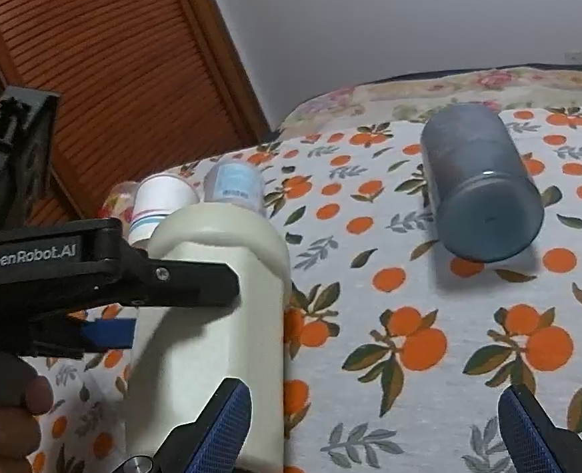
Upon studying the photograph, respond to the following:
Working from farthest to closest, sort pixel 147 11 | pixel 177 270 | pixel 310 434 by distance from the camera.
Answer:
1. pixel 147 11
2. pixel 310 434
3. pixel 177 270

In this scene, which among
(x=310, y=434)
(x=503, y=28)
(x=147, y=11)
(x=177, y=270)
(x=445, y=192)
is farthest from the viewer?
(x=503, y=28)

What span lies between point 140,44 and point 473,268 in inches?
47.66

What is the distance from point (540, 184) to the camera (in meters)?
0.261

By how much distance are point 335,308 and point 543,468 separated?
182 millimetres

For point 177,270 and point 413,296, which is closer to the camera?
point 177,270

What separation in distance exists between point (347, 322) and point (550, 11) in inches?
86.40

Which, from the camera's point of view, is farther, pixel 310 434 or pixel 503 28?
pixel 503 28

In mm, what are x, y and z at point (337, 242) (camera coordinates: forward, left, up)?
(300, -34, -5)

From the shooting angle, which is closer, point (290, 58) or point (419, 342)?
point (419, 342)

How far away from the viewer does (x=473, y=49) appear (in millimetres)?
1882

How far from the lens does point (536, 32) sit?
1670 millimetres

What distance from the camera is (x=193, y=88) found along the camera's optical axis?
1297 millimetres

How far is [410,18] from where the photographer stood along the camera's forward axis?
1908mm

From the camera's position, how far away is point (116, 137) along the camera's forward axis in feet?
3.395

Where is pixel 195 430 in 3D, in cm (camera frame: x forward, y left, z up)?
(8.8, 2.4, -4.5)

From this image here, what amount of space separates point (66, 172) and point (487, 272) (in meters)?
0.975

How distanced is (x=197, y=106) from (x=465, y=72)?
933 mm

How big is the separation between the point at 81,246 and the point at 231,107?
1.424 meters

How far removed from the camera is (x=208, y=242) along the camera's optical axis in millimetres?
188

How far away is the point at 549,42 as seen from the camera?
167.4 cm

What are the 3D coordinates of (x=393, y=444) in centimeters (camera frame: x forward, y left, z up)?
(16.3, -4.3, -9.3)

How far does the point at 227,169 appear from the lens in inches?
13.77
